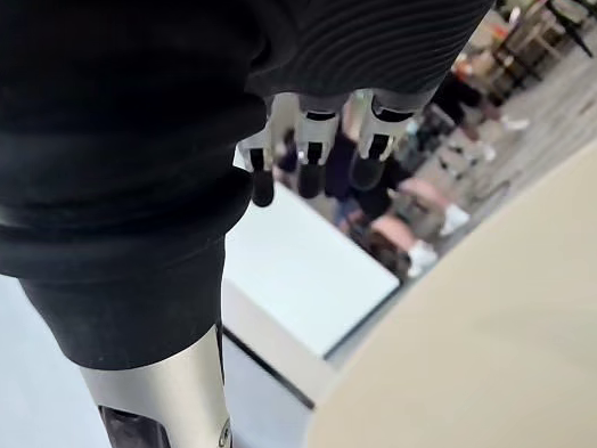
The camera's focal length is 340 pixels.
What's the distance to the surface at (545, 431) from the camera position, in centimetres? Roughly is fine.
24 centimetres
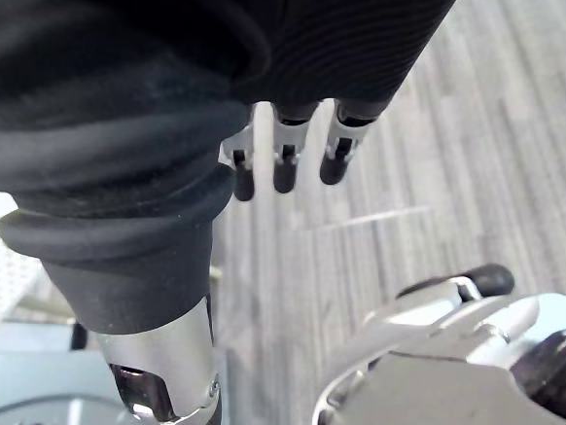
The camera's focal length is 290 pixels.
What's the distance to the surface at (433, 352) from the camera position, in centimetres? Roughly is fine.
14 centimetres
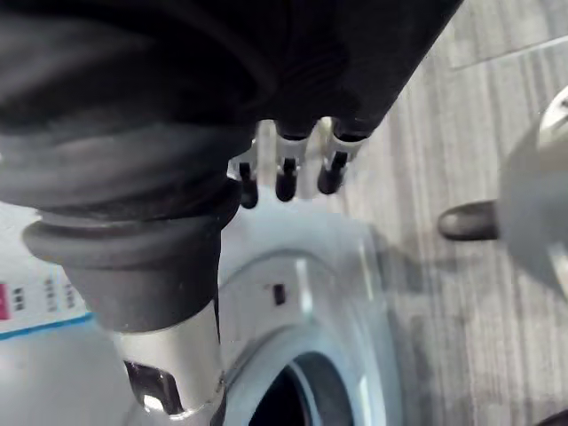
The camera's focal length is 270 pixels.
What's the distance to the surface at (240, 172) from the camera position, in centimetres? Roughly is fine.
15 centimetres
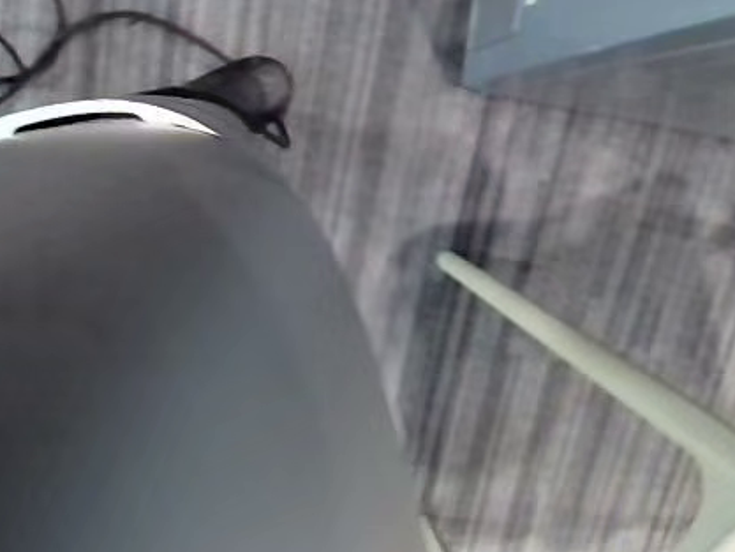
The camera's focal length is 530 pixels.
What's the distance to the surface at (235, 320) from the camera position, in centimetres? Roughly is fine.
7 centimetres
